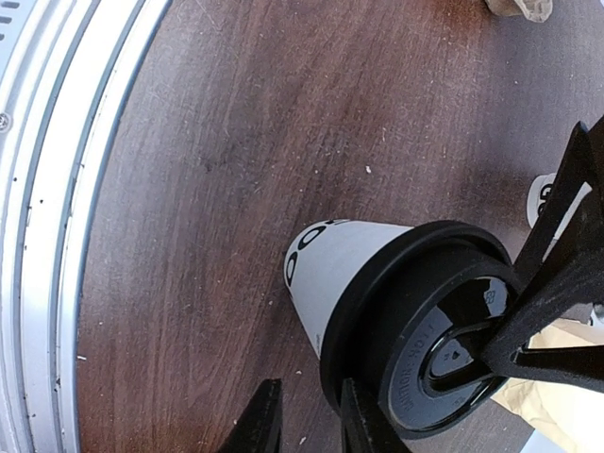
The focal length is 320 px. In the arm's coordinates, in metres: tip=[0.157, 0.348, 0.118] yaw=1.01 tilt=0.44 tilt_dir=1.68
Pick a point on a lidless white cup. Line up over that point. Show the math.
Lidless white cup: pixel (542, 186)
Spot straight below the gripper: (250, 290)
Offset right in the image ≈ 0.276 m
Offset up in the image ≈ 0.062 m
Image right, in the arm's axes = (cos(yaw), sin(yaw)) = (cos(1.01), sin(1.01)) = (0.532, 0.847)
Image up, in the arm's axes = (-sin(yaw), cos(yaw)) = (-0.847, 0.532)
Move = offset right × image right + offset up × image up = 0.276 × (0.532, 0.847) + 0.062 × (-0.847, 0.532) = (0.094, 0.267) m
Goal = tip + move = (0.157, 0.348) + (0.094, 0.267) = (0.251, 0.615) m
Distance to move = √(0.094² + 0.267²) = 0.283 m
Lined up before moving (within 0.02 m)? 0.283 ≥ 0.02, so no
